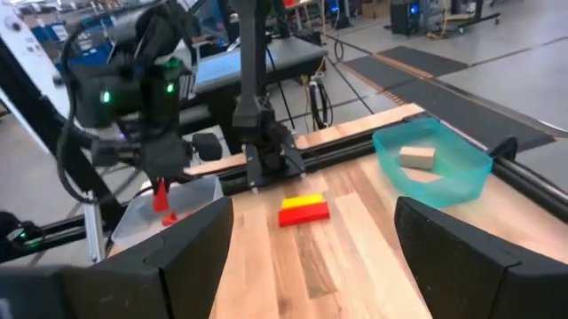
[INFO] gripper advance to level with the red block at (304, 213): 34.7 cm
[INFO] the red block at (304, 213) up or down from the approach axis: down
